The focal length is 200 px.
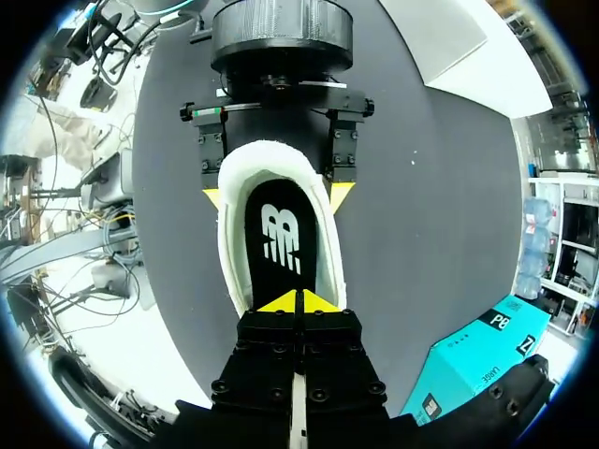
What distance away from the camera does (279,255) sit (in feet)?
0.53

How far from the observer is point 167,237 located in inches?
7.62

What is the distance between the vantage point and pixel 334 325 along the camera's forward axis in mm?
77

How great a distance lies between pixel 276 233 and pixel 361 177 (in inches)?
4.24

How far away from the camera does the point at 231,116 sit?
0.18 m

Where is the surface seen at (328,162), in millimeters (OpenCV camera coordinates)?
(23, -50, 164)

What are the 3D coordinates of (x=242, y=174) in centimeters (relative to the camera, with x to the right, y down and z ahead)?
(-2.9, -2.3, 9.5)

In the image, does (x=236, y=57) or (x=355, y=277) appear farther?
(x=355, y=277)

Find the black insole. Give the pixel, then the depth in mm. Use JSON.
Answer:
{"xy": [282, 234], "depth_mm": 159}

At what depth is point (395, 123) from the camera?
0.19 metres

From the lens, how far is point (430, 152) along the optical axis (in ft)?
0.66

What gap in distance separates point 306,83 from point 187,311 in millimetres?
272

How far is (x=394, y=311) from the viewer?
0.22m

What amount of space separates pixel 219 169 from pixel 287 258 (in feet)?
0.30

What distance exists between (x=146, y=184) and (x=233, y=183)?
0.18m

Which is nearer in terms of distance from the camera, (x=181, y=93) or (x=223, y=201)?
(x=223, y=201)

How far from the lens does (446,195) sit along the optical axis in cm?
20.6
